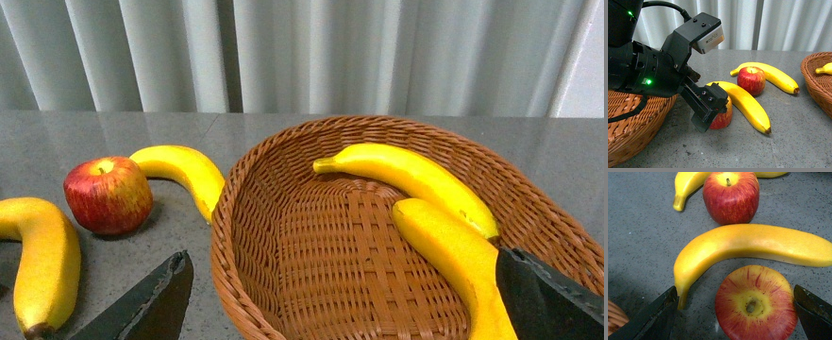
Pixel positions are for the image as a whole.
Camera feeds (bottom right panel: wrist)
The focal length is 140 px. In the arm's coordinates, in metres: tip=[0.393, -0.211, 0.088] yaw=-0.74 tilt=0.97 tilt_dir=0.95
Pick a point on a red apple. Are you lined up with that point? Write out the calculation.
Red apple: pixel (757, 303)
Going straight down, the gripper lands at: (733, 290)
Gap right in the image ~ 0.018 m
Gap up in the image ~ -0.009 m
Image right, in the arm's axes = (cos(yaw), sin(yaw)) = (cos(-0.74), sin(-0.74)) = (0.738, -0.674)
Image up, in the arm's axes = (-sin(yaw), cos(yaw)) = (0.674, 0.738)
Move = gap right * image right + gap up * image up = 0.018 * (0.738, -0.674) + (-0.009) * (0.674, 0.738) = (0.007, -0.019) m
Target = tip + move = (0.393, -0.211) + (0.007, -0.019) = (0.400, -0.230) m
Distance to move = sqrt(0.007**2 + (-0.019)**2) = 0.02025 m
Lined up (within 0.02 m)? 0.02025 >= 0.02, so no
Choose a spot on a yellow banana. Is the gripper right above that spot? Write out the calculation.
Yellow banana: pixel (748, 247)
Going straight down, the gripper lands at: (733, 290)
Gap right in the image ~ 0.016 m
Gap up in the image ~ 0.051 m
Image right, in the arm's axes = (cos(yaw), sin(yaw)) = (cos(-0.74), sin(-0.74)) = (0.738, -0.674)
Image up, in the arm's axes = (-sin(yaw), cos(yaw)) = (0.674, 0.738)
Move = gap right * image right + gap up * image up = 0.016 * (0.738, -0.674) + 0.051 * (0.674, 0.738) = (0.046, 0.027) m
Target = tip + move = (0.393, -0.211) + (0.046, 0.027) = (0.439, -0.184) m
Distance to move = sqrt(0.046**2 + 0.027**2) = 0.053 m
Lined up (within 0.02 m)? 0.053 >= 0.02, so no
